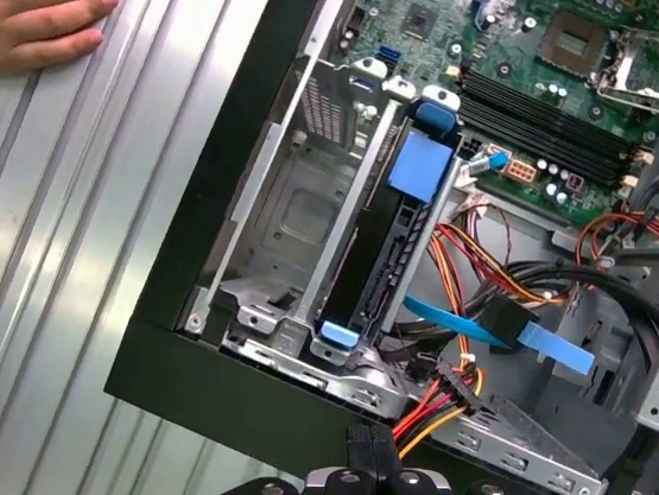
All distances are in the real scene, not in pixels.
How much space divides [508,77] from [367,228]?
21.2cm

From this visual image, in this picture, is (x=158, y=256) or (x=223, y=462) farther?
(x=223, y=462)

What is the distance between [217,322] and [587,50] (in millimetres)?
328

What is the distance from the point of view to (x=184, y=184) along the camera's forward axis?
37.0 cm

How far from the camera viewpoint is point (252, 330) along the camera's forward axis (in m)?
0.207

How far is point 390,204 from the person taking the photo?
0.210m

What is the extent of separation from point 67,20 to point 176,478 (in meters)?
0.356

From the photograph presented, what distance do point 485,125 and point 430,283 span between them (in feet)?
0.399

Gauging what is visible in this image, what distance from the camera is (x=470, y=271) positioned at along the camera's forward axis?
34.7cm

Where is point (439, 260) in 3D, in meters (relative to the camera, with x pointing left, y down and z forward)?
(-0.069, 0.008, 0.291)

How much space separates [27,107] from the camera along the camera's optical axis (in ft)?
1.219

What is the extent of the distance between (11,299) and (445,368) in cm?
34.7

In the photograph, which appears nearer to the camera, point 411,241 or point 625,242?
point 411,241

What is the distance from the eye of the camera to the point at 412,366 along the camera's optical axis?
29.5 centimetres

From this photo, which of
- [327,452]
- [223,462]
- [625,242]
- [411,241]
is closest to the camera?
[327,452]

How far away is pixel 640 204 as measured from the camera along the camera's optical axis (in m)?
0.333

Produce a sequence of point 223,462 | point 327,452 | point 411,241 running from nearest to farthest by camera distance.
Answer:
point 327,452 < point 411,241 < point 223,462

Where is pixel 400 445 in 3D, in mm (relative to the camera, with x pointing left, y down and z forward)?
(-28, 79, 183)

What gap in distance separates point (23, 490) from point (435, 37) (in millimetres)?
473

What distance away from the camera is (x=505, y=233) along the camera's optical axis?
1.163ft

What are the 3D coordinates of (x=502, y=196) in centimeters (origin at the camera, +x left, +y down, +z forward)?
(-13.0, -3.8, 35.2)

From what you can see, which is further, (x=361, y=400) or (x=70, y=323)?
(x=70, y=323)

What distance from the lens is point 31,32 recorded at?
343 millimetres
